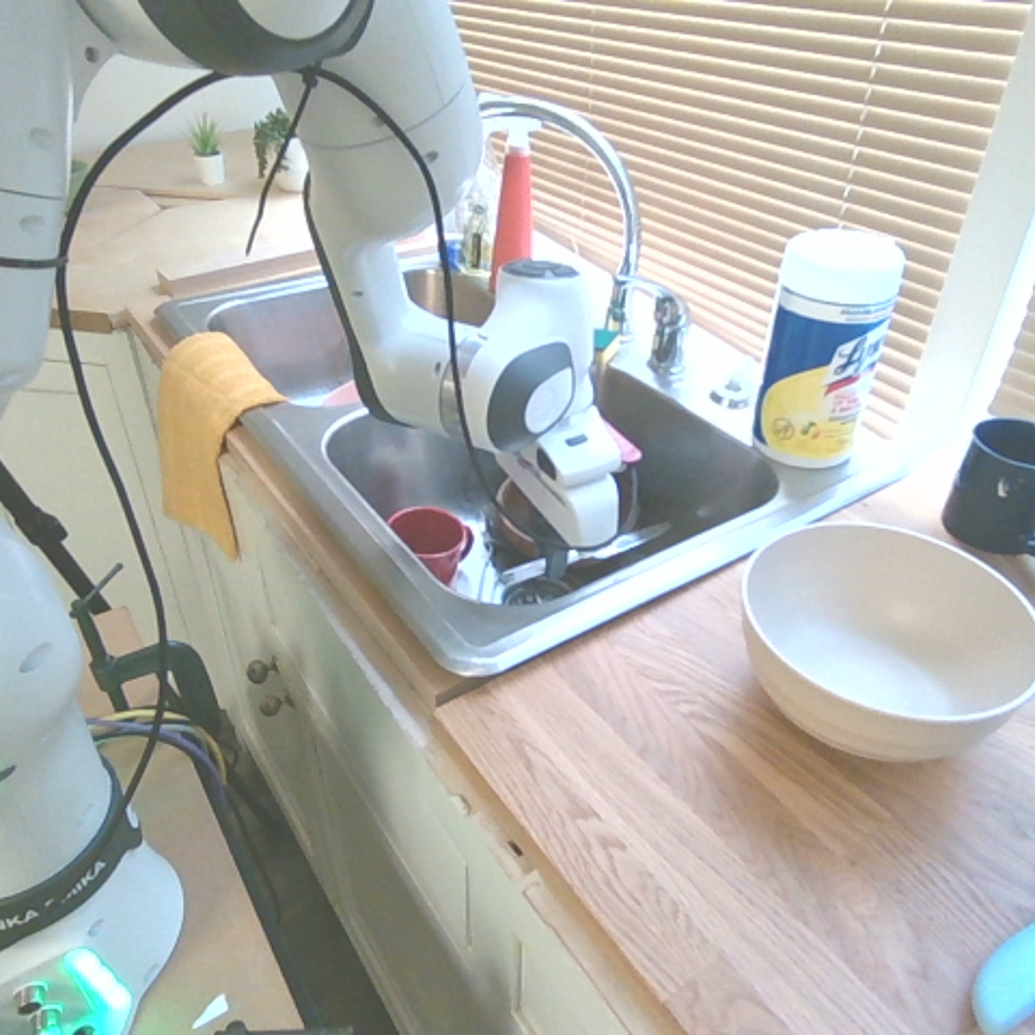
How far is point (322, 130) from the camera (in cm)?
47.1
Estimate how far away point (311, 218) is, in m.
0.588
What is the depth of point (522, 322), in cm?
67.6
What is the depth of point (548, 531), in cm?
86.8
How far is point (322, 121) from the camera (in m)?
0.466
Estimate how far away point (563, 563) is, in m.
0.904
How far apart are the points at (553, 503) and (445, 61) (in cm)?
43.2
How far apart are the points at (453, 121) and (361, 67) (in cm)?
6.5
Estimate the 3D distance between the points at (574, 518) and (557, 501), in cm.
4.5
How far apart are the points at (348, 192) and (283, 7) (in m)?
0.182
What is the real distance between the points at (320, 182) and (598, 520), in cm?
38.0
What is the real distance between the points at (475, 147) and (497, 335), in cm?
18.1
